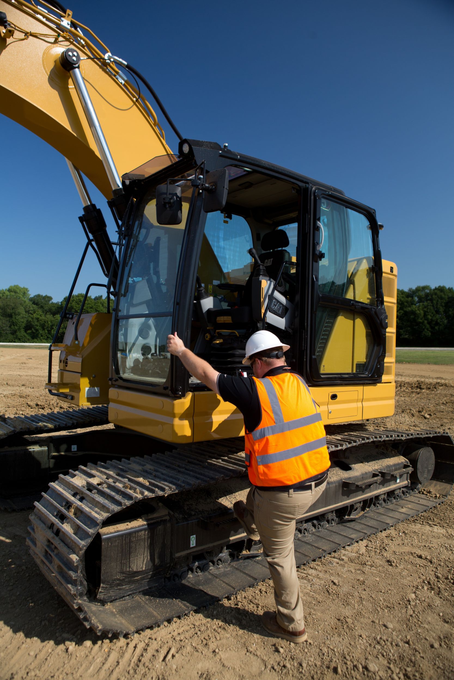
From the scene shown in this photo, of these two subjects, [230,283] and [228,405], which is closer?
[228,405]

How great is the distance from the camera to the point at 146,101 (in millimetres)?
5008

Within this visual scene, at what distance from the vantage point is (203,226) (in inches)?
138

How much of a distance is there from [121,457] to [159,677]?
8.55 feet

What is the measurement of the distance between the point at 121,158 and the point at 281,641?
4.29 meters

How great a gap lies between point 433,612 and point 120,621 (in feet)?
7.24

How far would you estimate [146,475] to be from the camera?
326 centimetres

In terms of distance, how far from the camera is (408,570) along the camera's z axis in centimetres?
404

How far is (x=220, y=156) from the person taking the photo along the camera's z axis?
11.3ft

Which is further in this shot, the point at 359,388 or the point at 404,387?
the point at 404,387

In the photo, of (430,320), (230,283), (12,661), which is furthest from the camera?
(430,320)

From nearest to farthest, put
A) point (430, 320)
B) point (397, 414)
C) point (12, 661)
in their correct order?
point (12, 661) < point (397, 414) < point (430, 320)

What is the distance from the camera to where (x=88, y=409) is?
5.77 metres

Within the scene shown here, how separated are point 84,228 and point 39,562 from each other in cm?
313

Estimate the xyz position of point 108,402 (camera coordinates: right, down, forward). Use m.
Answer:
(-1.11, 0.59, 4.44)

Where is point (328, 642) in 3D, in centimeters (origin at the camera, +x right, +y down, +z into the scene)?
(64, 191, 298)

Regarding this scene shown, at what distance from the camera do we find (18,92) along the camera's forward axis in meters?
4.08

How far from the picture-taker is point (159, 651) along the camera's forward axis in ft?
9.25

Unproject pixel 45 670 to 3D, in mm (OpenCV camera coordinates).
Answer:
(-1012, 1847, 2641)

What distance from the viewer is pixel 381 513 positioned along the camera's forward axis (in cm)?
521

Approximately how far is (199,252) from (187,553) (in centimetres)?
218

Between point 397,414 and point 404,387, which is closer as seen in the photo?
point 397,414

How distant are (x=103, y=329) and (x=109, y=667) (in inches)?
105
